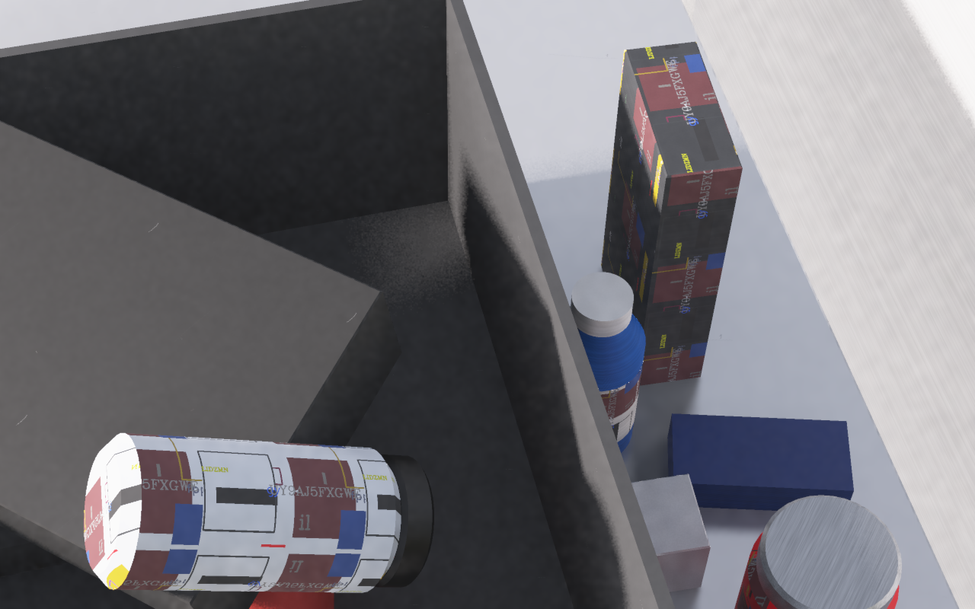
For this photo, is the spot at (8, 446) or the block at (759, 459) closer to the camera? Pretty sure it's the spot at (8, 446).
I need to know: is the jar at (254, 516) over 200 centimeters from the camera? No
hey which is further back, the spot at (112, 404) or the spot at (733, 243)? The spot at (733, 243), by depth.
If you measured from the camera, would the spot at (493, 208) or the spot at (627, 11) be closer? the spot at (493, 208)
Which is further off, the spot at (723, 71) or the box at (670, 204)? The spot at (723, 71) is the more distant one.
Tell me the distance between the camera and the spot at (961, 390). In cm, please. About 123.7 centimeters from the camera.
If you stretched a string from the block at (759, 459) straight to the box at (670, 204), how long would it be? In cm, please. They're about 15.3 centimeters apart.
